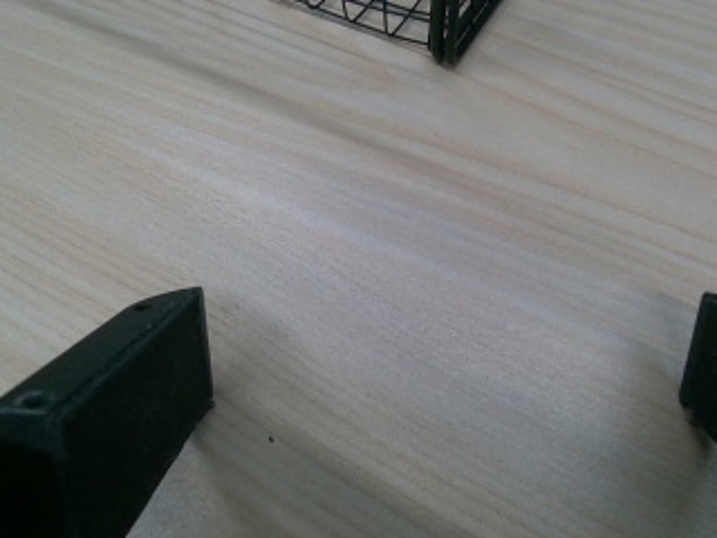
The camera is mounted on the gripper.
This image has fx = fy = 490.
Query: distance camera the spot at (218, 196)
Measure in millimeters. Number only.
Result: 119
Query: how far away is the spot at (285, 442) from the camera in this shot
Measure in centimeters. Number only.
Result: 9.3
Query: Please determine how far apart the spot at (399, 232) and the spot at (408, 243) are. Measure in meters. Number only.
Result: 0.003
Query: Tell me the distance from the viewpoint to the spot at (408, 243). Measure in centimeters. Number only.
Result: 10.8
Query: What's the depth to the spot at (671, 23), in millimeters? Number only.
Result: 132
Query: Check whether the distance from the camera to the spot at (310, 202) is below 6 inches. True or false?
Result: true
